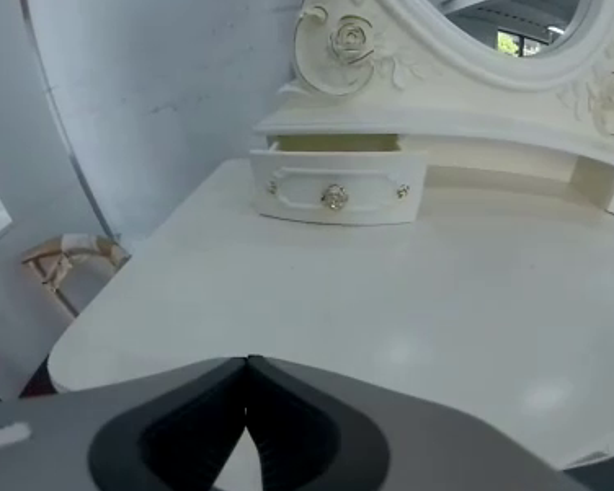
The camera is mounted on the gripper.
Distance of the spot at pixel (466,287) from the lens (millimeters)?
I'd say 200 mm.
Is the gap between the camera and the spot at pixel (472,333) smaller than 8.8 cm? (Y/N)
N
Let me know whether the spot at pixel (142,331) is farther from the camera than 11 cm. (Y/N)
Y
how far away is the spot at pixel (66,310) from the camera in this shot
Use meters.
That's 0.496 m.
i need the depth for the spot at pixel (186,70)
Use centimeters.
Its depth is about 38.0 cm.
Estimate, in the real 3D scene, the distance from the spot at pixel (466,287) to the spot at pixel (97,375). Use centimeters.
29.9 cm
